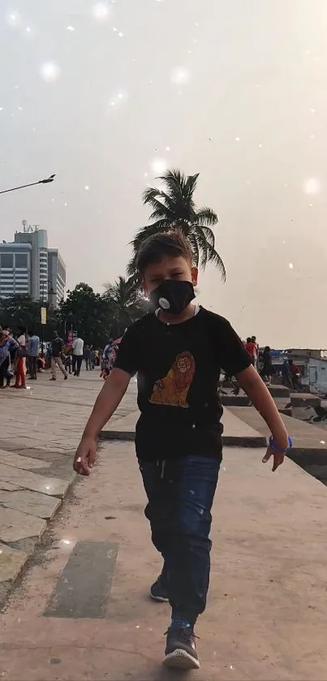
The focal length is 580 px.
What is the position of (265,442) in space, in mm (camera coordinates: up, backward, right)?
(-1080, -6156, 1080)

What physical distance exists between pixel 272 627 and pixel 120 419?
593cm

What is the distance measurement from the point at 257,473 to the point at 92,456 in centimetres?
296

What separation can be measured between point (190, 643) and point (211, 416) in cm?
73

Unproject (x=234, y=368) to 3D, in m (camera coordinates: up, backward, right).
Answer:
(-0.10, -2.04, 0.25)

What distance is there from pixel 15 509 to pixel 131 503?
2.41 feet

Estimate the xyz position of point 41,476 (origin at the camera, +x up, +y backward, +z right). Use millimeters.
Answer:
(-1013, -4328, -904)

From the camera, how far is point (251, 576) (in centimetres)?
263

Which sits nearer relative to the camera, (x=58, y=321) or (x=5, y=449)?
(x=5, y=449)

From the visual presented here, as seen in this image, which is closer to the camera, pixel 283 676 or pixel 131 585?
pixel 283 676

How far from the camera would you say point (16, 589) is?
2441mm

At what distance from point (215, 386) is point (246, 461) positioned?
133 inches

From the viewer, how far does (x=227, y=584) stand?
255 cm

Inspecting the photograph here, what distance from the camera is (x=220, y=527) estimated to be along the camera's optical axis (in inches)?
130

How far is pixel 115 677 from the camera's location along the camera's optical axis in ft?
5.95

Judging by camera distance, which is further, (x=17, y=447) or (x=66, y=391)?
(x=66, y=391)

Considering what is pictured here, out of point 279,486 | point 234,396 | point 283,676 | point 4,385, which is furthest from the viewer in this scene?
point 4,385

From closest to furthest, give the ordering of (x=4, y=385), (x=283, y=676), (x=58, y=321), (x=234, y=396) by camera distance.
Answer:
(x=283, y=676) → (x=234, y=396) → (x=4, y=385) → (x=58, y=321)

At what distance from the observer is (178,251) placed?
2088 mm

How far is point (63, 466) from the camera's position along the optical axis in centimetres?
479

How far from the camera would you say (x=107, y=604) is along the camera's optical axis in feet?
7.66

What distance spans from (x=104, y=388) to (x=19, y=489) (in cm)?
212

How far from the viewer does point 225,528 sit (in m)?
3.29
